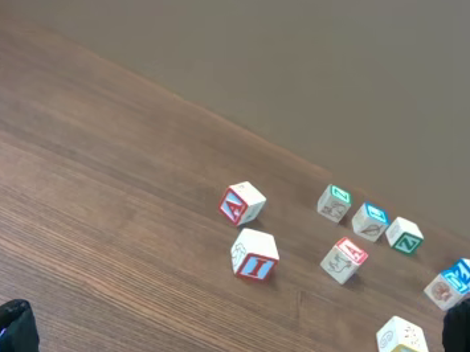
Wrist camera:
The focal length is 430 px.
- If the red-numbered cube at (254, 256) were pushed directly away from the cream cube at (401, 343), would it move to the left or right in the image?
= left
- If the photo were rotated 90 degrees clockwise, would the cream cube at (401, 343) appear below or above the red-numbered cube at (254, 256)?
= below
